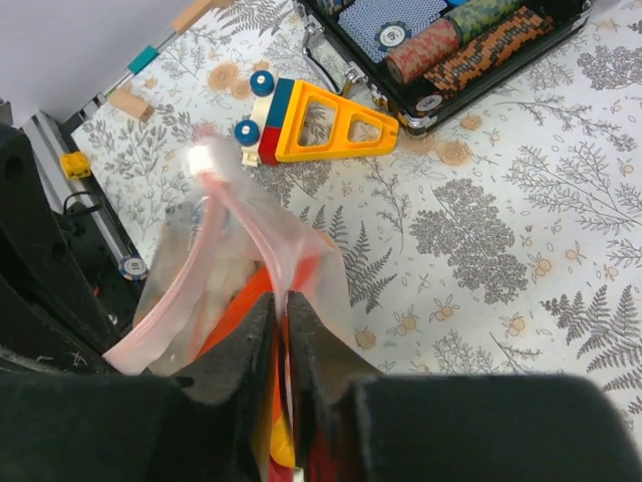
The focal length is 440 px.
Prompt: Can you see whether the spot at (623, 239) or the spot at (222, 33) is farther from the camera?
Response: The spot at (222, 33)

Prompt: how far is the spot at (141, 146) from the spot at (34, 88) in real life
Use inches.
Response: 9 in

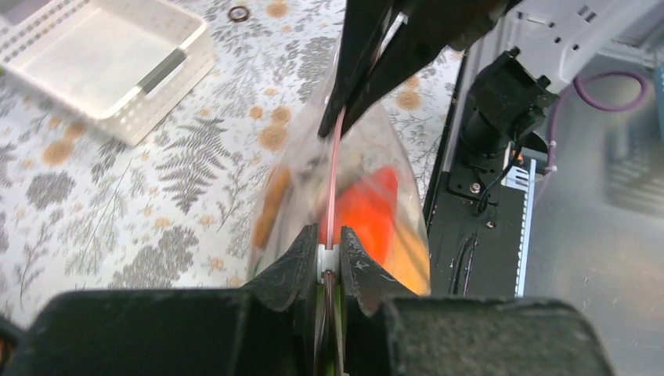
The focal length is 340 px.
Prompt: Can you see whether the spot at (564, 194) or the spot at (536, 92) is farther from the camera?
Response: The spot at (564, 194)

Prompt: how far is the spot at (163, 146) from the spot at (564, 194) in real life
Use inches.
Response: 23 in

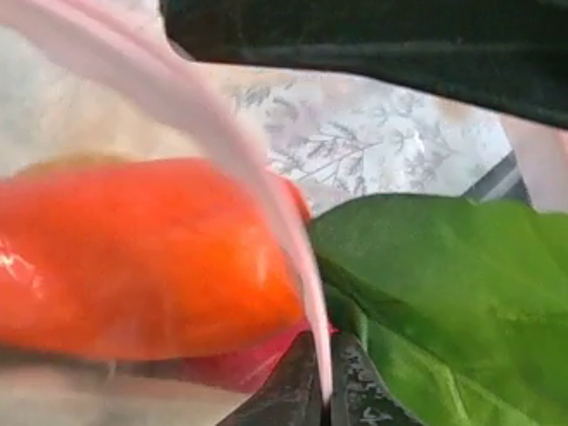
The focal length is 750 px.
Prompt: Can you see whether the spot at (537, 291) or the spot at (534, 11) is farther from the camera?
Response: The spot at (537, 291)

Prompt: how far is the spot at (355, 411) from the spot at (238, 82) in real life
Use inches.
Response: 15 in

